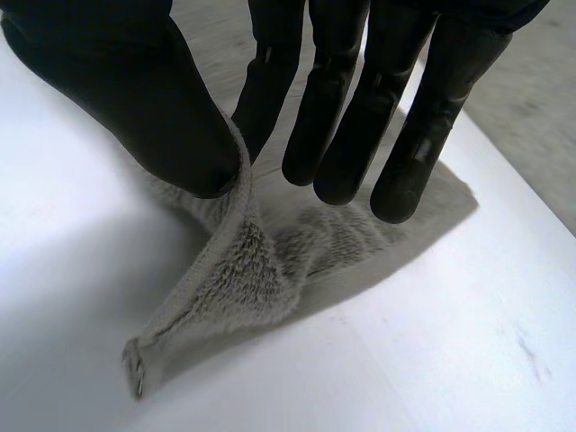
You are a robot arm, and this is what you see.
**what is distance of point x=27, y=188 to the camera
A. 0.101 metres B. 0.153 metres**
B

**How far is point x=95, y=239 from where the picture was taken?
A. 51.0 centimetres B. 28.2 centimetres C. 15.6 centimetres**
C

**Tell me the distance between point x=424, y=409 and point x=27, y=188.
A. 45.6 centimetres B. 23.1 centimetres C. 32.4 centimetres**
B

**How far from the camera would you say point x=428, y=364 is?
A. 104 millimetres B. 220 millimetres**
B

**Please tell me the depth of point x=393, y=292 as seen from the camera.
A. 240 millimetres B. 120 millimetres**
A

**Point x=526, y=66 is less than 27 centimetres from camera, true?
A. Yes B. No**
B

